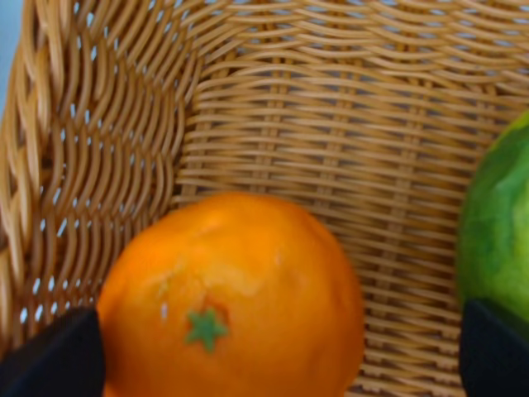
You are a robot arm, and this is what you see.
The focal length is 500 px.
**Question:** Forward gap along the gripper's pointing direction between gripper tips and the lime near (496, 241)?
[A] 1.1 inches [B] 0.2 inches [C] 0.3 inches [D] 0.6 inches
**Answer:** [A] 1.1 inches

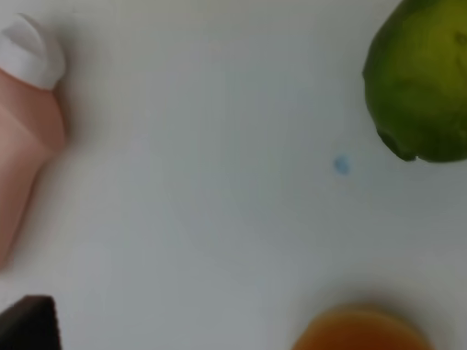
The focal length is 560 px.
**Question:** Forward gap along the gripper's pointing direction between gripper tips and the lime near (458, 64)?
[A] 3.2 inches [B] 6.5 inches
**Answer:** [A] 3.2 inches

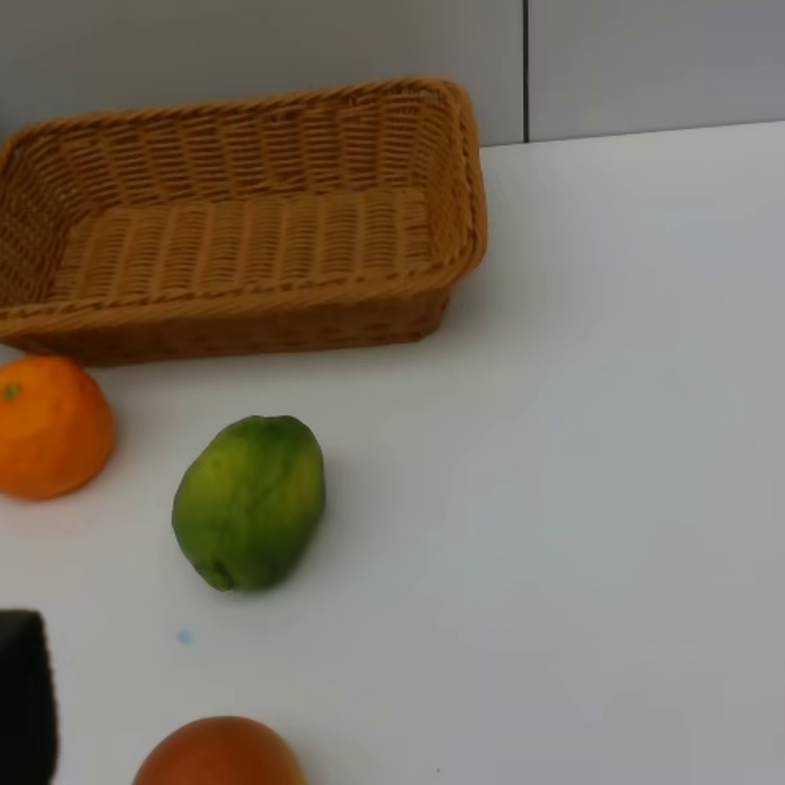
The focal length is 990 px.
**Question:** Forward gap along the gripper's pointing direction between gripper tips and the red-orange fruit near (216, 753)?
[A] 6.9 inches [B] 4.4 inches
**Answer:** [A] 6.9 inches

